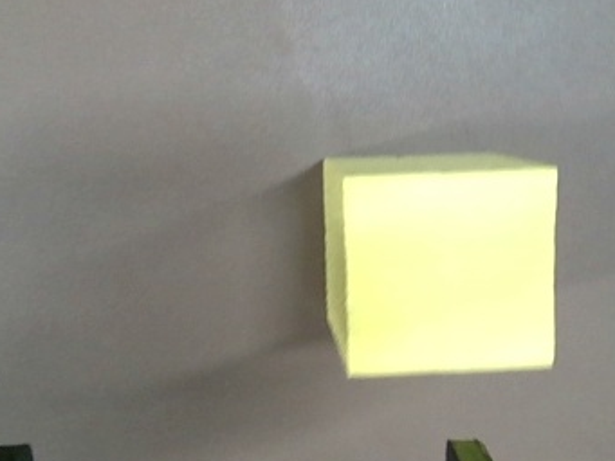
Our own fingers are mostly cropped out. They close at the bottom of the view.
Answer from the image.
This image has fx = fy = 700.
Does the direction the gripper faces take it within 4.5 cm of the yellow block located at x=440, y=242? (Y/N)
N
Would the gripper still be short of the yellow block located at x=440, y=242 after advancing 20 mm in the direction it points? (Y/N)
Y
